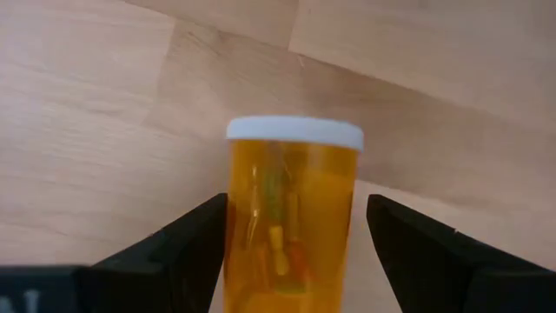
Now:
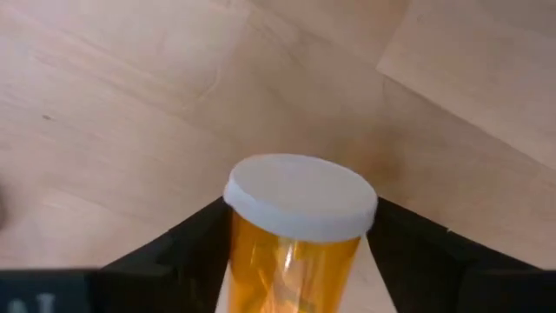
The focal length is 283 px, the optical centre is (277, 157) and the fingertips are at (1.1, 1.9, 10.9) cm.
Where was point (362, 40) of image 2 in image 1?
[270, 31]
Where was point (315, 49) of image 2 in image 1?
[234, 43]
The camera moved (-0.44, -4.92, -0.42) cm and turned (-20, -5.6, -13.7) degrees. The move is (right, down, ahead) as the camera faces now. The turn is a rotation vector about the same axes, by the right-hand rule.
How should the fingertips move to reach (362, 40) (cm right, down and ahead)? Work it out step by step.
Same point in image 1: (270, 31)
Lens distortion: small
Corrected for the turn = (270, 31) rotated by (20, 5.6, 13.7) degrees = (352, -111)
Disparity in y = -111 - 40 = -151 px
Pixels from centre = -111 - 157 = -268 px
Depth = (focal length * move down - pixels from centre * move ahead) / disparity = (283 * (-4.92) - (-268) * (-0.42)) / (-151) = (-1392.36 - 112.56) / (-151) = -1504.92 / (-151) = 10.0 cm
Right of the camera = (x - centre x) * depth / focal length = (362 - 277) * 10.0 / 283 = 3.0 cm
Down from the camera = (y - centre y) * depth / focal length = (40 - 157) * 10.0 / 283 = -4.1 cm
From the fingertips = (right, down, depth) - fingertips = (3.0, -4.1, 10.0) - (1.1, 1.9, 10.9) = (1.9, -6.0, -0.9) cm
Is that point where the fingertips would close? no
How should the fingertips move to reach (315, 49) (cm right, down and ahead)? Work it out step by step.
Same point in image 1: (234, 43)
Lens distortion: small
Corrected for the turn = (234, 43) rotated by (20, 5.6, 13.7) degrees = (304, -101)
Disparity in y = -101 - 49 = -150 px
Pixels from centre = -101 - 157 = -258 px
Depth = (focal length * move down - pixels from centre * move ahead) / disparity = (283 * (-4.92) - (-258) * (-0.42)) / (-150) = (-1392.36 - 108.36) / (-150) = -1500.72 / (-150) = 10.0 cm
Right of the camera = (x - centre x) * depth / focal length = (315 - 277) * 10.0 / 283 = 1.3 cm
Down from the camera = (y - centre y) * depth / focal length = (49 - 157) * 10.0 / 283 = -3.8 cm
From the fingertips = (right, down, depth) - fingertips = (1.3, -3.8, 10.0) - (1.1, 1.9, 10.9) = (0.2, -5.7, -0.9) cm
Is that point where the fingertips would close? no
